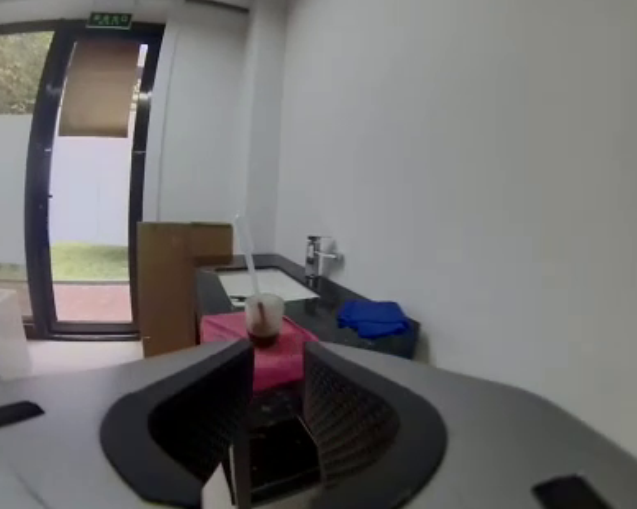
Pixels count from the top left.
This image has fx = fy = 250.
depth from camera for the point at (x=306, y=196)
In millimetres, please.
1172 mm
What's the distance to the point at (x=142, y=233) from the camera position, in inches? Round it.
52 in
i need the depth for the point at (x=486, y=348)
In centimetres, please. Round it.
52 cm
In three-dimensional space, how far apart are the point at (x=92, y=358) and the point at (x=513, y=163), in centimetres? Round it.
241 cm
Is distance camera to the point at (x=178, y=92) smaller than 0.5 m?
no
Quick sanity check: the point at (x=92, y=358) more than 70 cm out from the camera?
yes
